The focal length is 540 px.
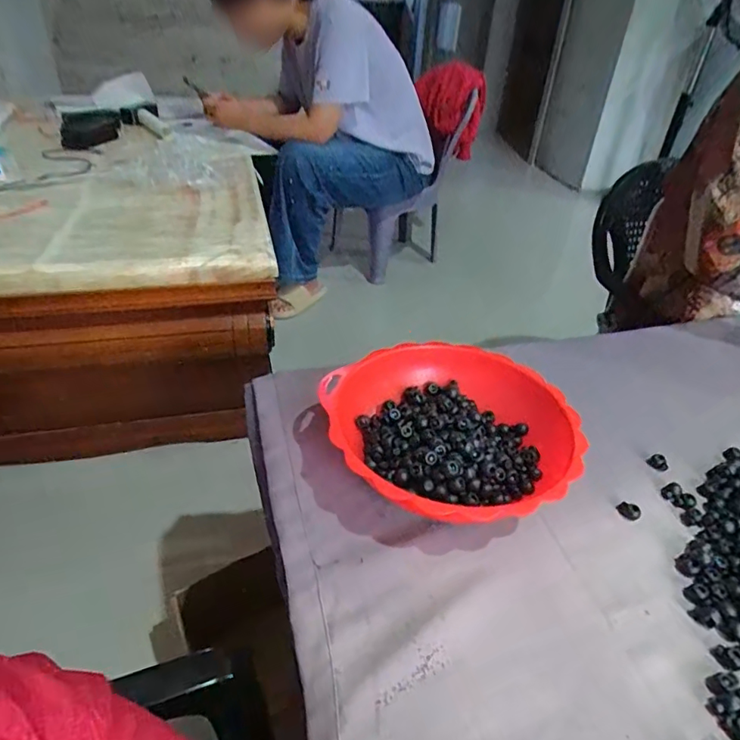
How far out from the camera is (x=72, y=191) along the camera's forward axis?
1285 mm

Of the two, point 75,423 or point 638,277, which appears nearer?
point 638,277

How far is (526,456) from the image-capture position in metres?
0.540

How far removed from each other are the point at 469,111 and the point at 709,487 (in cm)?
173.6

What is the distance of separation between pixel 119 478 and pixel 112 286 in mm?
513

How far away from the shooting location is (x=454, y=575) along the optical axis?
0.464 meters

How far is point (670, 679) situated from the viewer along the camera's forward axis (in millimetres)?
406

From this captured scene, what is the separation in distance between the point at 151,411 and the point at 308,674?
1005 millimetres

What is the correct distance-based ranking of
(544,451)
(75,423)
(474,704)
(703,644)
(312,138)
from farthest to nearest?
(312,138), (75,423), (544,451), (703,644), (474,704)

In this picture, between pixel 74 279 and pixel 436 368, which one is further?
pixel 74 279

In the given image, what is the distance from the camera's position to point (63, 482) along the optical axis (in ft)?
4.205

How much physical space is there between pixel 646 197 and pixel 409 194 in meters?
1.007

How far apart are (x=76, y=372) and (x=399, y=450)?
89.6cm

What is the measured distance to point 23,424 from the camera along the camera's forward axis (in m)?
1.217

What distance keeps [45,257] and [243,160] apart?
776 mm

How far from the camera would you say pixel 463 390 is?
63.7 cm

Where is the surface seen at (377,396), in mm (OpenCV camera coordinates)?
(9, 30, 604)

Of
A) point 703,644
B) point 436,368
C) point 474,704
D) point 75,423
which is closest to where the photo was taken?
point 474,704

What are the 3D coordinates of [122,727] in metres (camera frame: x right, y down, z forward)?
(-0.128, 0.185, 0.278)

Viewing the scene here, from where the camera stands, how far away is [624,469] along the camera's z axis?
0.578 meters

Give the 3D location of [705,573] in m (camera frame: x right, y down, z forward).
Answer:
(0.297, 0.180, 0.475)

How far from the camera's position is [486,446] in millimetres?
531

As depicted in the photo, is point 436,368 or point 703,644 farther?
point 436,368
